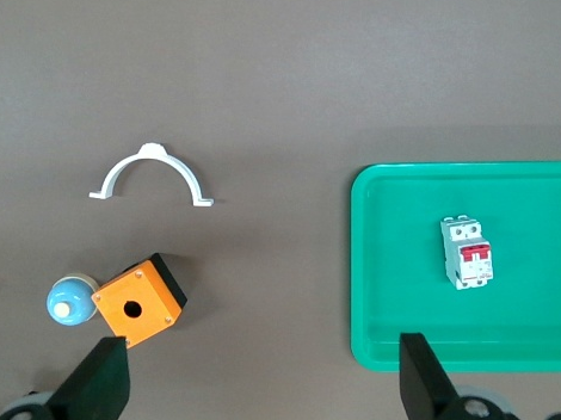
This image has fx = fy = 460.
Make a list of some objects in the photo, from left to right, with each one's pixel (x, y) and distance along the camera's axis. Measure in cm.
- blue round button: [69, 302]; 55.9 cm
- orange black box: [146, 300]; 53.5 cm
- white plastic arch: [158, 152]; 55.8 cm
- white circuit breaker: [468, 255]; 51.0 cm

